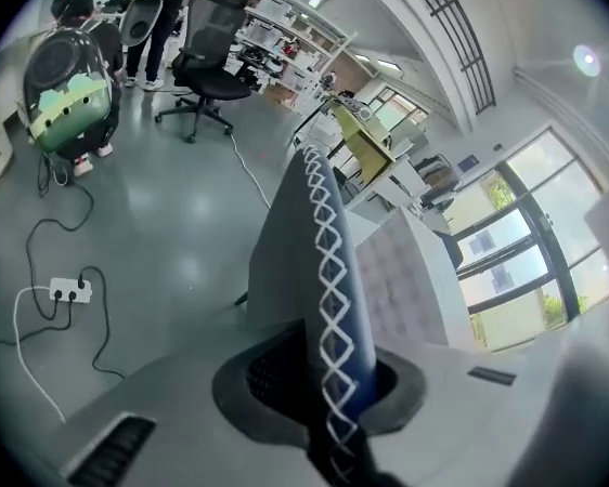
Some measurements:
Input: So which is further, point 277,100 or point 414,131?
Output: point 414,131
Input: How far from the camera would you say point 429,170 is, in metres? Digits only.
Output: 2.83
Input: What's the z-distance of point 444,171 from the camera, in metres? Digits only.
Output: 2.61
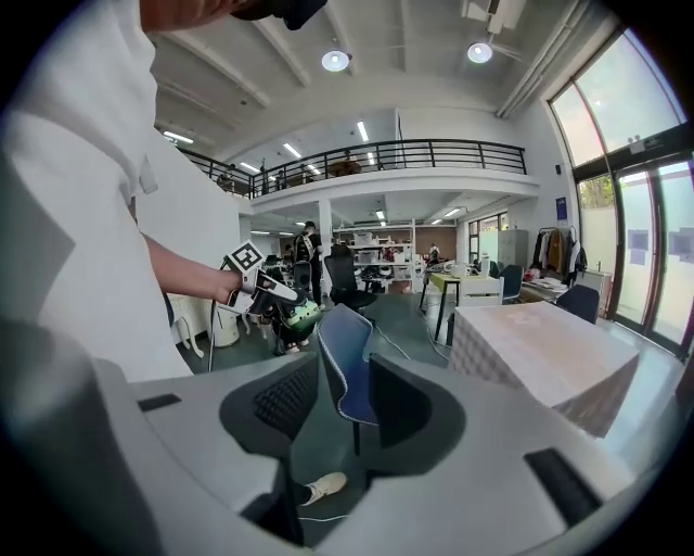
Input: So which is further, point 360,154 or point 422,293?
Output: point 360,154
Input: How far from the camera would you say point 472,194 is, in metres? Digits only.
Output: 3.67
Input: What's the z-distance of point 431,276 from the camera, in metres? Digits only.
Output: 2.04
